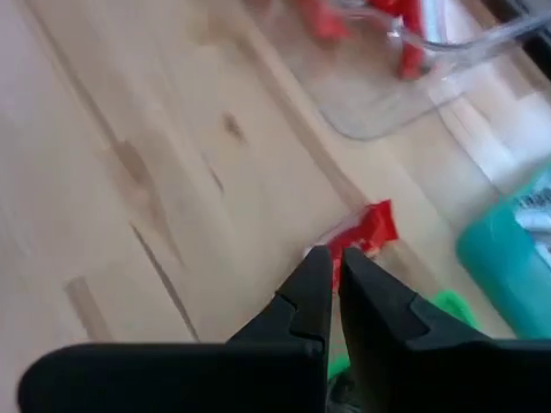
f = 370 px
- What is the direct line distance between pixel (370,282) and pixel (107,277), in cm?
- About 17.2 cm.
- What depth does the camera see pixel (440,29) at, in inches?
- About 10.8 in.
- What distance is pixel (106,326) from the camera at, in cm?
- About 20.2 cm.
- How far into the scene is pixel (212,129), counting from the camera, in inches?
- About 9.9 in.
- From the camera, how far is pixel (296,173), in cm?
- About 24.7 cm.
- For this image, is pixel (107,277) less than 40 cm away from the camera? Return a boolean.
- True
